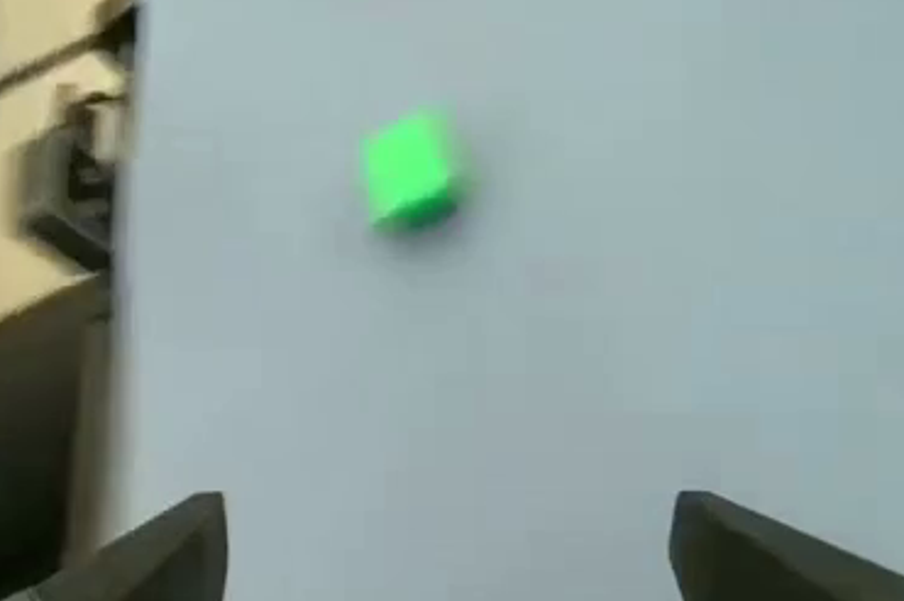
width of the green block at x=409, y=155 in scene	3.5 cm.
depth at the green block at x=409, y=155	29.0 cm.
